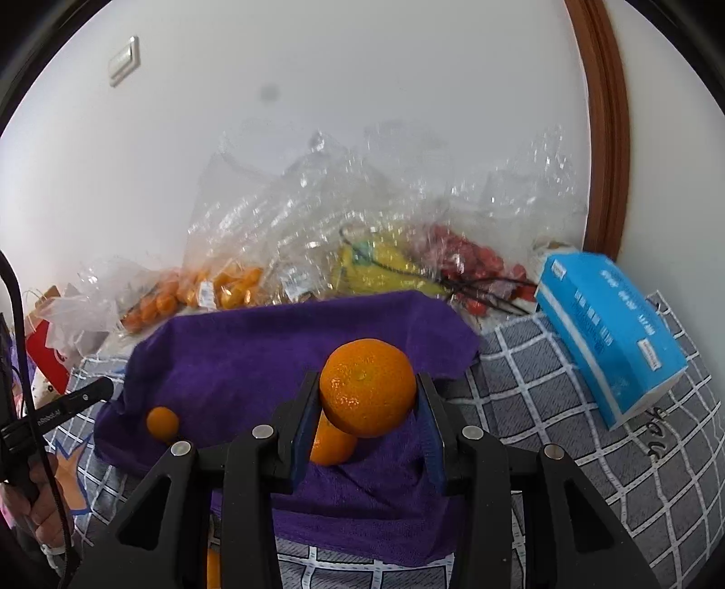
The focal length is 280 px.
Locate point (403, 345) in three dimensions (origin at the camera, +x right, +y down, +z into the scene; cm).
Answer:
(3.2, 3.3, 24.7)

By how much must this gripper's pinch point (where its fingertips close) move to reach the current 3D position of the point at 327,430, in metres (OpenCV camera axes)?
(-0.027, 0.042, 0.038)

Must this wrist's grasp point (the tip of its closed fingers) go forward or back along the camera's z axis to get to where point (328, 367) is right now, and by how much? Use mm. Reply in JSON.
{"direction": "back", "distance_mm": 20}

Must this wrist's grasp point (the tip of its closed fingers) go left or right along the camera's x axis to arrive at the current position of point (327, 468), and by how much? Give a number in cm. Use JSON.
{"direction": "left", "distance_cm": 2.9}

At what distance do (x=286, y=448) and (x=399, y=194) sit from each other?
0.245 meters

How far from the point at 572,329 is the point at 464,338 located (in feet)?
0.320

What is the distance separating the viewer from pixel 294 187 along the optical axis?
13.20 inches

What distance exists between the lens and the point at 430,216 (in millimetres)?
279

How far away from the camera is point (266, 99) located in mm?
292

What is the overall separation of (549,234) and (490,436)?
0.389 meters

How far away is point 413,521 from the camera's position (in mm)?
111

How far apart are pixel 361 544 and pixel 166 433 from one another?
0.195 metres

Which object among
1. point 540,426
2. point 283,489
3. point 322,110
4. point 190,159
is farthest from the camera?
point 190,159

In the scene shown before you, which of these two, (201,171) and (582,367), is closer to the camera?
(582,367)

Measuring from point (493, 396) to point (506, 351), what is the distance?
4.7 cm

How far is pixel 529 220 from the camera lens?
306mm

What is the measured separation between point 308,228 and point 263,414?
225mm

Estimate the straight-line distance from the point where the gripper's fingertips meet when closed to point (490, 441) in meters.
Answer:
0.069

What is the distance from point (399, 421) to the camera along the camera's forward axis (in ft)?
0.325

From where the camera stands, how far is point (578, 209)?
14.24 inches

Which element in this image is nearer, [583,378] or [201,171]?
[583,378]

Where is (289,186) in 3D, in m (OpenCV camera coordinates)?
(-0.104, -0.163, 0.338)

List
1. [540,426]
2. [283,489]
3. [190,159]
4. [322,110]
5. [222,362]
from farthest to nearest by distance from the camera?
[190,159], [322,110], [222,362], [540,426], [283,489]

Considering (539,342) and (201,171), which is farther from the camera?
(201,171)

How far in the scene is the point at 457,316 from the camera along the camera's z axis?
0.241 m

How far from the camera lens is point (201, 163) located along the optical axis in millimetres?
341

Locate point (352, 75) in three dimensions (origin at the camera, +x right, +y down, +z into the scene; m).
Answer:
(-0.021, -0.311, 0.276)
